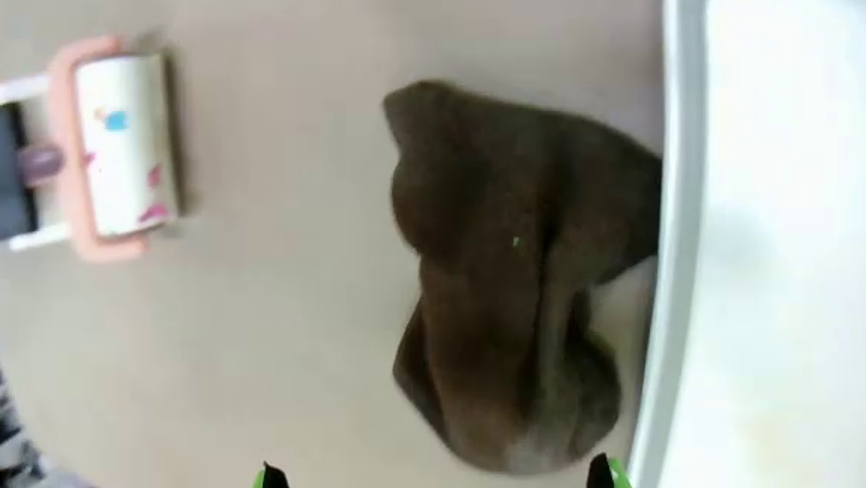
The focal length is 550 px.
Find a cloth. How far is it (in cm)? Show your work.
Pixel: (523, 320)
Opposite edges: (522, 105), (522, 475)
Span in pixels = 475 - 105 = 370 px
Real span ~ 15.6 cm
Distance = focal length * real span / span in pixels = 550 * 15.6 / 370 = 23.2 cm
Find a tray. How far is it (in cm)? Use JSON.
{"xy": [778, 244], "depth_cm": 18.9}
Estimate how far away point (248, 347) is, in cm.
34.1
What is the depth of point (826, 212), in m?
0.175
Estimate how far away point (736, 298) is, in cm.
20.3
